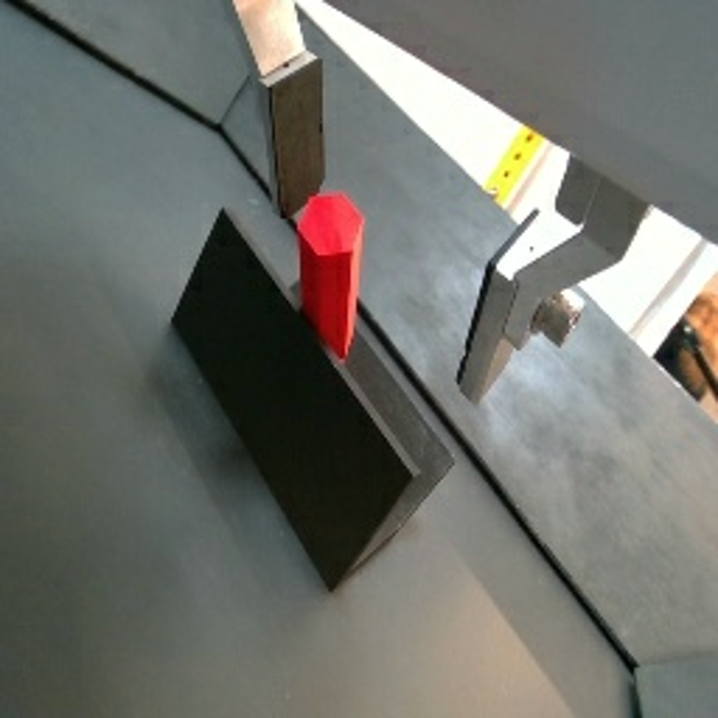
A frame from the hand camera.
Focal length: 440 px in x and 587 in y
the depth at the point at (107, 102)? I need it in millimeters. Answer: Approximately 330 millimeters.
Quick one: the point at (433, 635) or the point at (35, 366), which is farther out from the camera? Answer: The point at (433, 635).
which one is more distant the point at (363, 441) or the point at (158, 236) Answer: The point at (158, 236).
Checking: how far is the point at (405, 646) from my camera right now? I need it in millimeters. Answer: Approximately 171 millimeters.
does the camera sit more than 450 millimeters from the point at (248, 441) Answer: No.
